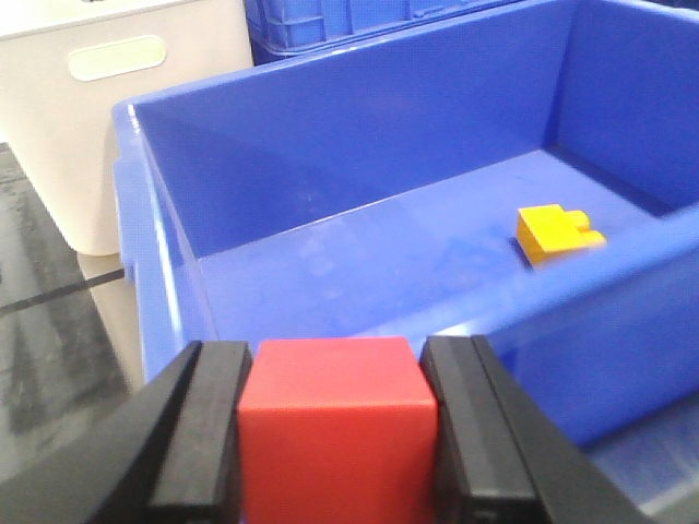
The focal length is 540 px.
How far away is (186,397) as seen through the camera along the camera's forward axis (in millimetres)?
91

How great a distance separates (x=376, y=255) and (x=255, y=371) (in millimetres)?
399

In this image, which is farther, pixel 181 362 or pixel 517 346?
pixel 517 346

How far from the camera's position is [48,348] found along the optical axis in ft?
1.517

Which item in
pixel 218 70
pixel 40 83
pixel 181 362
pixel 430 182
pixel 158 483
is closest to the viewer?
pixel 158 483

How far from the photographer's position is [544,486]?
0.068 meters

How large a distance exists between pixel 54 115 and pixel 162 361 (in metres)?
0.336

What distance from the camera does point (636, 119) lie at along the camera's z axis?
0.507 metres

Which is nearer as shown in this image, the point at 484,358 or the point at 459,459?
the point at 459,459

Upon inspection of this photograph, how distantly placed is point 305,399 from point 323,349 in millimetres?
20

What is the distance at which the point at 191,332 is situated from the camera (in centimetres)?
23.7

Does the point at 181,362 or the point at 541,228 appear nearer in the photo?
the point at 181,362

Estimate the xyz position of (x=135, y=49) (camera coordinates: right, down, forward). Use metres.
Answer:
(-0.166, -0.158, 0.452)

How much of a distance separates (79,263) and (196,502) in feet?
1.785

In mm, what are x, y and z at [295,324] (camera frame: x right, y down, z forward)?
(-33, 70, 438)

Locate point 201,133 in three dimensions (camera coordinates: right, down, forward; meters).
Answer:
(-0.116, -0.091, 0.465)

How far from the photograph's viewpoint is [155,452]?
0.247ft

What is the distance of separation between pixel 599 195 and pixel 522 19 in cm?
18.7

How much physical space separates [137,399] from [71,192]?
0.470 metres

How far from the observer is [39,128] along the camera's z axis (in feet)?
1.495

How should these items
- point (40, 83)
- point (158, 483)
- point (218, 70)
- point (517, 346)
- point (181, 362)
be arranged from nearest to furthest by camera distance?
point (158, 483), point (181, 362), point (517, 346), point (40, 83), point (218, 70)

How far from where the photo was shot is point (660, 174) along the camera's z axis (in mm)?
501

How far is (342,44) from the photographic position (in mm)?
518
